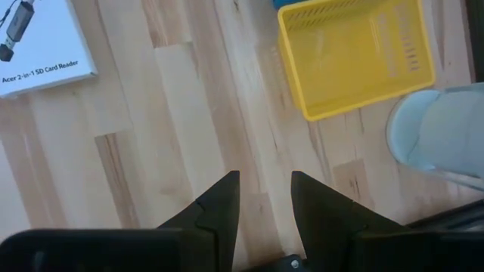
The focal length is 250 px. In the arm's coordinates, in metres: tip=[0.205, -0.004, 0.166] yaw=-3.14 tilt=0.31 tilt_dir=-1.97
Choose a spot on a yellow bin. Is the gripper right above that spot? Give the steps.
Yellow bin: at (355, 52)
Spot straight below the gripper: (233, 142)
Gap right in the picture ≈ 0.153 m
Gap up in the picture ≈ 0.112 m
Picture right, in the arm's axes = (cos(yaw), sin(yaw)) = (cos(-3.14), sin(-3.14)) = (-1.000, -0.002)
Picture up, in the arm's axes = (-sin(yaw), cos(yaw)) = (0.002, -1.000)
Move = gap right * picture right + gap up * picture up = 0.153 * (-1.000, -0.002) + 0.112 * (0.002, -1.000) = (-0.153, -0.112) m
New position = tip + move = (0.205, -0.004) + (-0.153, -0.112) = (0.052, -0.116) m
Distance to move = sqrt((-0.153)^2 + (-0.112)^2) = 0.190 m
Lined up (within 0.02 m)? 0.190 >= 0.02, so no
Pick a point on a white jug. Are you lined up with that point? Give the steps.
White jug: at (442, 136)
Spot straight below the gripper: (233, 142)
Gap right in the picture ≈ 0.210 m
Gap up in the picture ≈ 0.011 m
Picture right, in the arm's axes = (cos(yaw), sin(yaw)) = (cos(-3.14), sin(-3.14)) = (-1.000, -0.002)
Picture up, in the arm's axes = (-sin(yaw), cos(yaw)) = (0.002, -1.000)
Move = gap right * picture right + gap up * picture up = 0.210 * (-1.000, -0.002) + 0.011 * (0.002, -1.000) = (-0.210, -0.011) m
New position = tip + move = (0.205, -0.004) + (-0.210, -0.011) = (-0.005, -0.015) m
Distance to move = sqrt((-0.210)^2 + (-0.011)^2) = 0.210 m
Lined up (within 0.02 m)? 0.210 >= 0.02, so no
